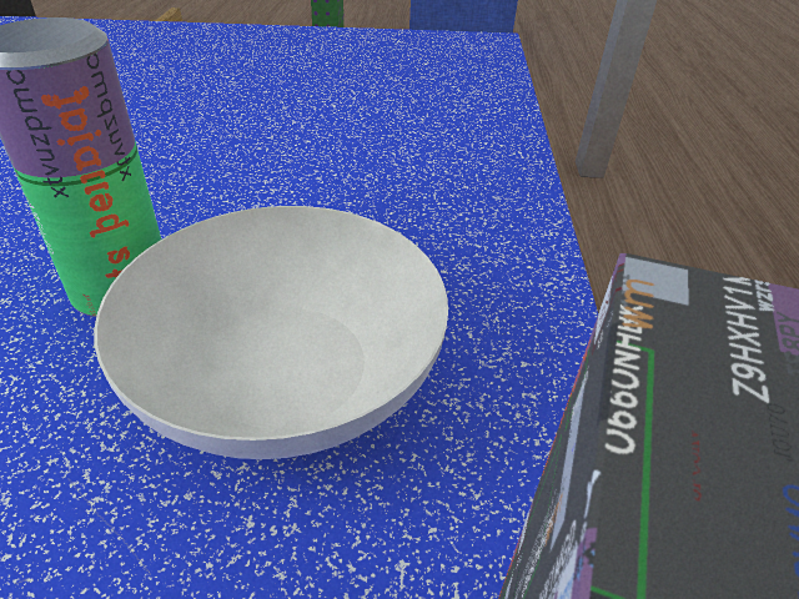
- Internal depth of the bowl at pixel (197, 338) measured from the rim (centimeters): 4.0
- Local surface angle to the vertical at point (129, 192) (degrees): 0
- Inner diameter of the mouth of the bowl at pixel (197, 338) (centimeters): 14.3
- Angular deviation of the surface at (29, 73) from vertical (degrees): 2
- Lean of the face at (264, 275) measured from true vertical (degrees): 54
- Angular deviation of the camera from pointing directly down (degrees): 49
